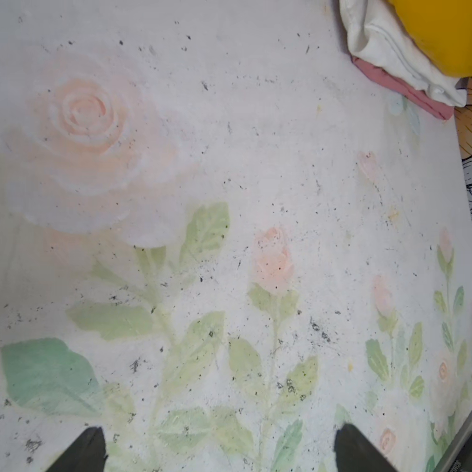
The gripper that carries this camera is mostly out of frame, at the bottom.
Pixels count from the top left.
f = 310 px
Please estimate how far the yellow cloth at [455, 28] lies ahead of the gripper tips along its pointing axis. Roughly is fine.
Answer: approx. 31 cm
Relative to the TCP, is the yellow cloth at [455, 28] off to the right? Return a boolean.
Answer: true
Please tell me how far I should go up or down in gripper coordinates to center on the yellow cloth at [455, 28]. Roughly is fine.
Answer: up: 15 cm
